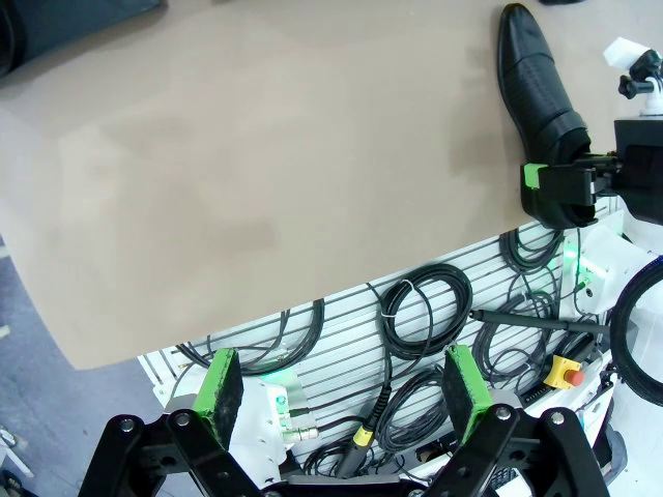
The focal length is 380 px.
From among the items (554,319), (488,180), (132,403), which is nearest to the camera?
(488,180)

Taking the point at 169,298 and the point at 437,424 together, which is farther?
the point at 437,424

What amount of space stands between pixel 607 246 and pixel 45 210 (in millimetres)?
943

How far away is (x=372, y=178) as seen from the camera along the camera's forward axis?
0.38 meters

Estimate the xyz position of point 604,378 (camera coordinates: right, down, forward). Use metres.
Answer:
(0.784, 0.360, 0.825)

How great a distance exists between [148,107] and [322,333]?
1.422 ft

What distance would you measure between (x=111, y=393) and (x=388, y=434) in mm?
1290

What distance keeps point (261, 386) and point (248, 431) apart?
9.9cm

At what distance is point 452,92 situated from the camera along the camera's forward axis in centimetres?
36.9

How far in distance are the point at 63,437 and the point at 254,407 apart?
1.62 m

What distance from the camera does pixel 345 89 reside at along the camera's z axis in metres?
0.34

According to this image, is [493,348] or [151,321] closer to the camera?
[151,321]

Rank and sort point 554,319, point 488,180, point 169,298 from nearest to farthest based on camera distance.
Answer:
point 169,298 < point 488,180 < point 554,319

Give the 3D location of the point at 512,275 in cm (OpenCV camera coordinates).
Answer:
(35.3, 4.5, 67.1)

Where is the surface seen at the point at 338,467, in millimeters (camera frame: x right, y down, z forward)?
(15, 447, 693)

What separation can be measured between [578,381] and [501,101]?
0.68 meters

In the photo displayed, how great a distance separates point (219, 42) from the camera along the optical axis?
0.976 ft

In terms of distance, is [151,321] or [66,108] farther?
[151,321]

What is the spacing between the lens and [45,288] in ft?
1.07

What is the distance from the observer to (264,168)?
1.151 feet

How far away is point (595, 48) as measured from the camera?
392 mm

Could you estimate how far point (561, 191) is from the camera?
28.9cm

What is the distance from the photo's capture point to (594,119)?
431 millimetres
